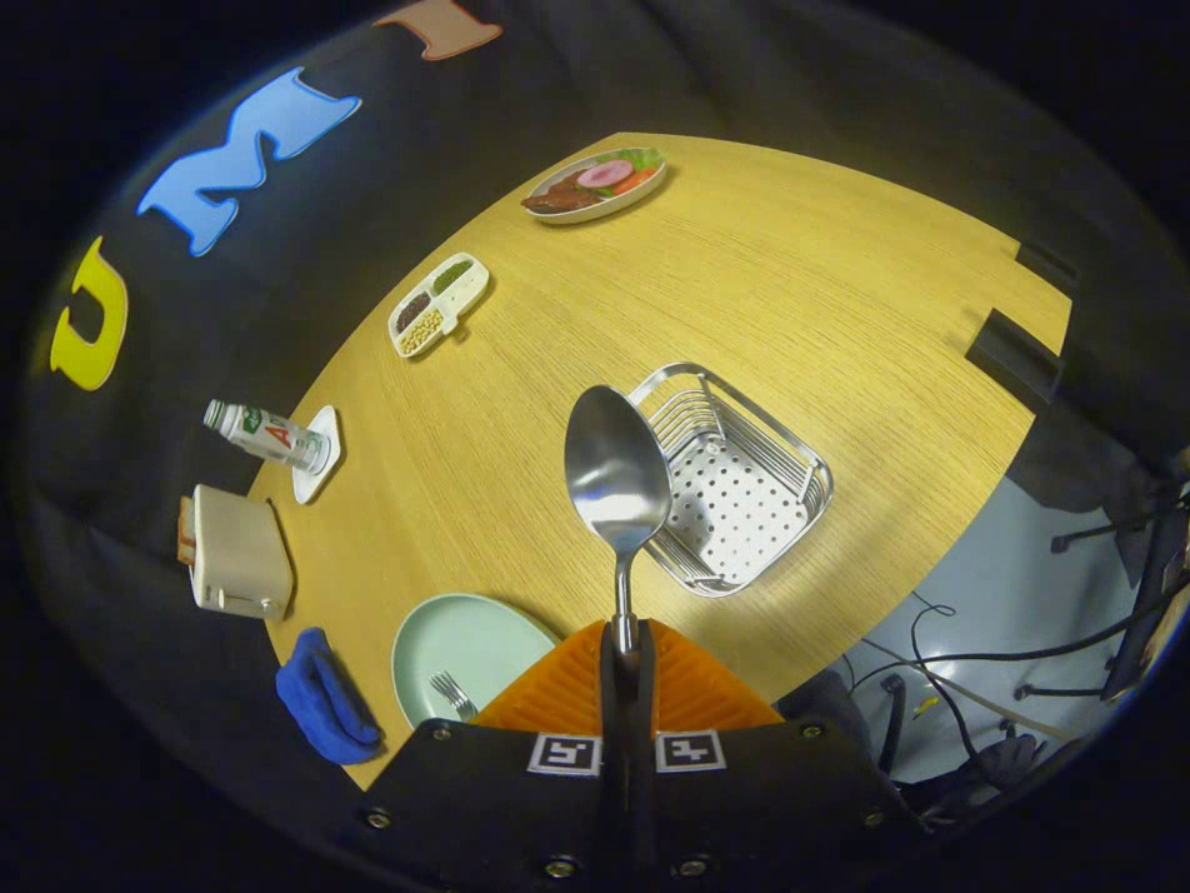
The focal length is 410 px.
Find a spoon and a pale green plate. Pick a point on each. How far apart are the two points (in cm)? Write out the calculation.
Spoon: at (616, 470), depth ≈ 14.0 cm
Pale green plate: at (466, 635), depth ≈ 27.9 cm
Gap across the image ≈ 19.6 cm
Depth gap = 27.9 - 14.0 = 13.9 cm
Distance = √(gap across the image² + depth gap²) = √(19.6² + 13.9²) = 24.0 cm
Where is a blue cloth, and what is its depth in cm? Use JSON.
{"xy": [350, 723], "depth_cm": 27.1}
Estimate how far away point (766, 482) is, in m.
0.24
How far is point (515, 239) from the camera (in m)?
0.49
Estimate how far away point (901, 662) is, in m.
0.70
